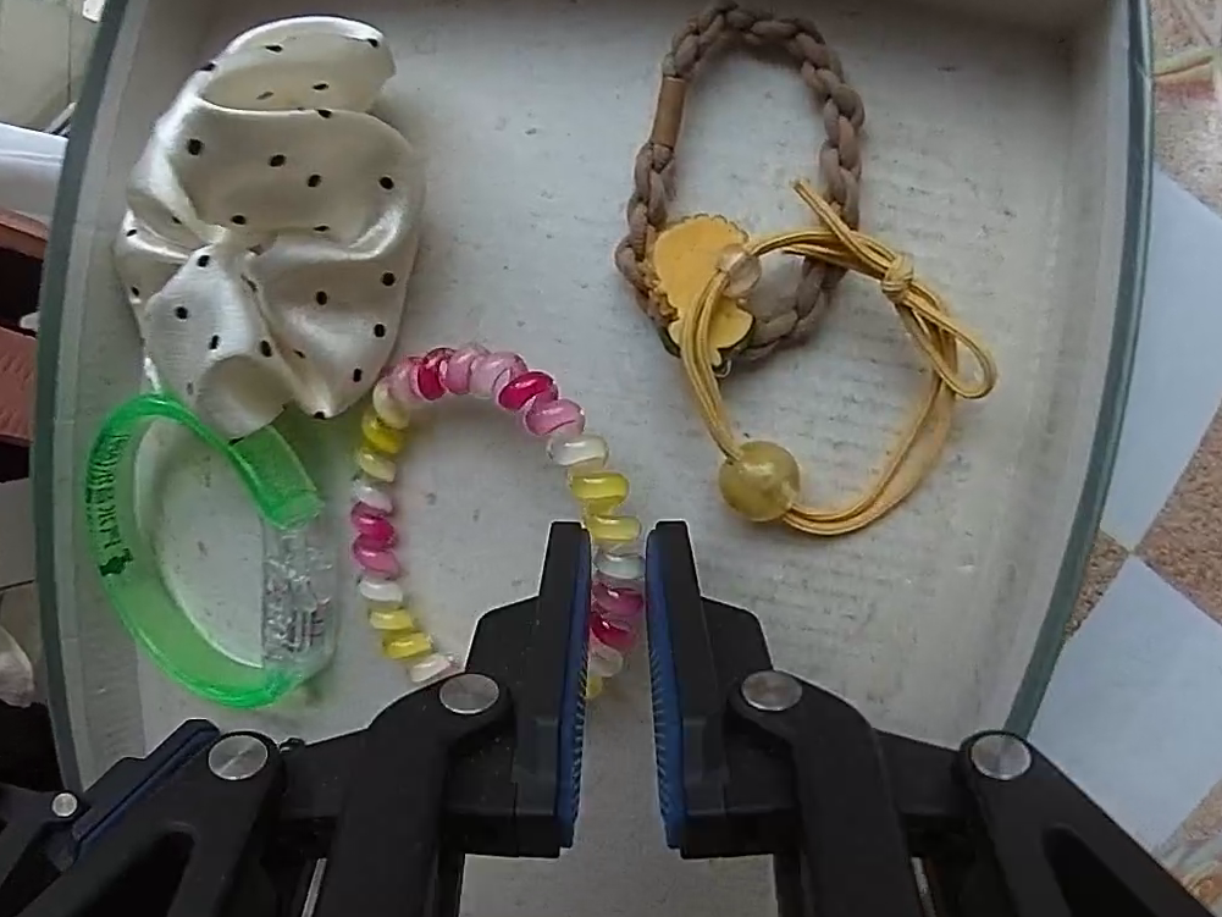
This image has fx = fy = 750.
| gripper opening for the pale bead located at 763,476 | 1.3cm |
